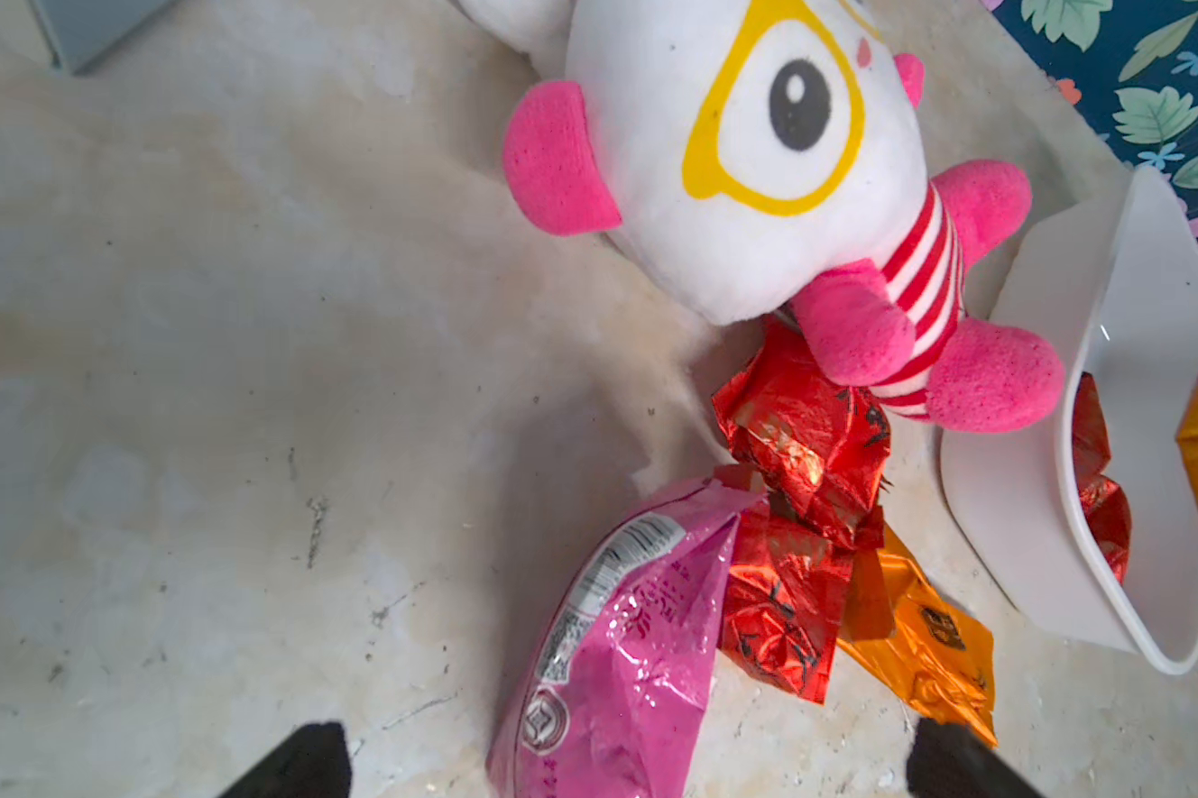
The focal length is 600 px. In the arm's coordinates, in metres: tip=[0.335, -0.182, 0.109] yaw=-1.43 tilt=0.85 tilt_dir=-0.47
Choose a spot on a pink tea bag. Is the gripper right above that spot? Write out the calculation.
Pink tea bag: at (608, 617)
Spot straight below the gripper: (460, 657)
Offset right in the image ≈ 0.027 m
Offset up in the image ≈ 0.012 m
Image right, in the arm's axes = (cos(yaw), sin(yaw)) = (cos(-1.43), sin(-1.43)) = (0.140, -0.990)
Image up, in the arm's axes = (-sin(yaw), cos(yaw)) = (0.990, 0.140)
Move = offset right · image right + offset up · image up = 0.027 · (0.140, -0.990) + 0.012 · (0.990, 0.140) = (0.016, -0.025) m
New position = tip + move = (0.335, -0.182) + (0.016, -0.025) = (0.351, -0.207) m
Distance to move = √(0.016² + (-0.025)²) = 0.030 m
Lined up (within 0.02 m)? 0.030 ≥ 0.02, so no
